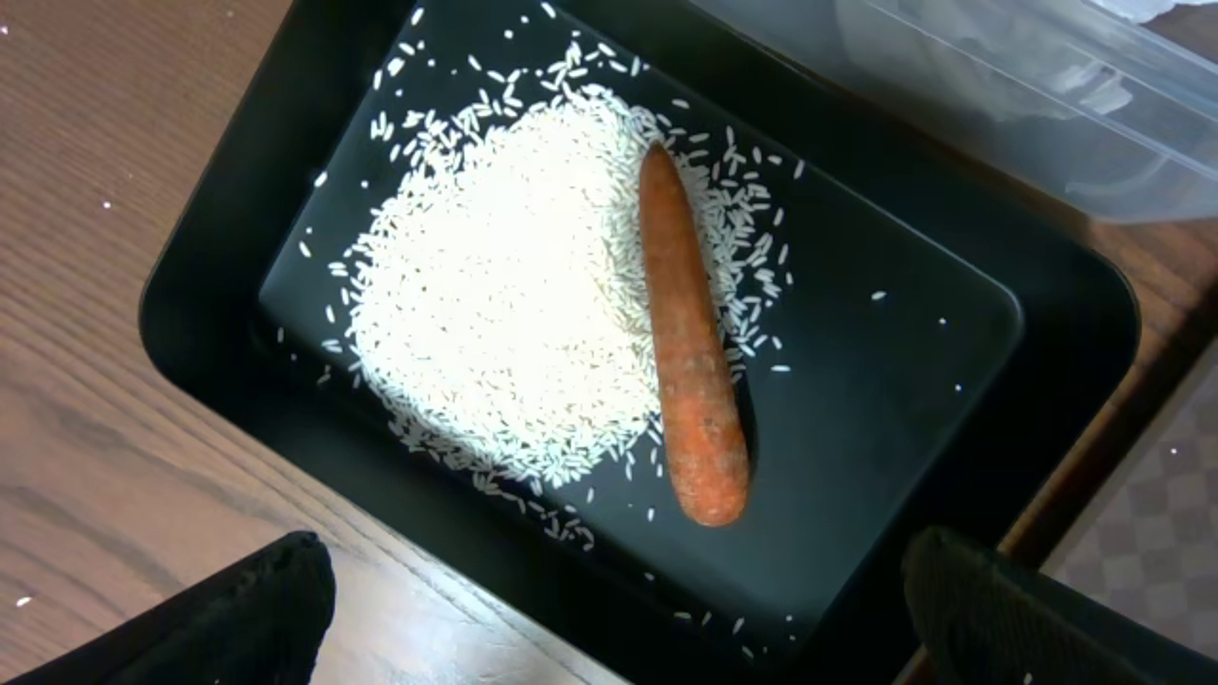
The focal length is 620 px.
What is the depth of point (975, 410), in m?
0.22
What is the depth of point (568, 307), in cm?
22.6
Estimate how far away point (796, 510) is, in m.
0.23
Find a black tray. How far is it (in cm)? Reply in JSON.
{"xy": [895, 453], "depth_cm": 22.2}
